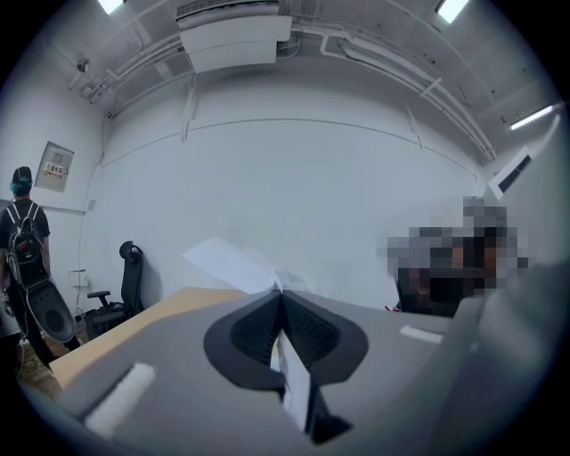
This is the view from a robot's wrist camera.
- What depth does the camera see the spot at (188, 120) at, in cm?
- about 100.3 cm
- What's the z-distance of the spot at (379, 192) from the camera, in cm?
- about 105.0 cm
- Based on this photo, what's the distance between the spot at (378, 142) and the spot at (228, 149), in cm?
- about 145.6 cm
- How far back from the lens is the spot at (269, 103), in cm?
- about 105.3 cm
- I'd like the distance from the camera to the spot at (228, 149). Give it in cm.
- about 100.6 cm
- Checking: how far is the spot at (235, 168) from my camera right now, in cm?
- about 100.0 cm
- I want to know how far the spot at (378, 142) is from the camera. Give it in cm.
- about 108.5 cm
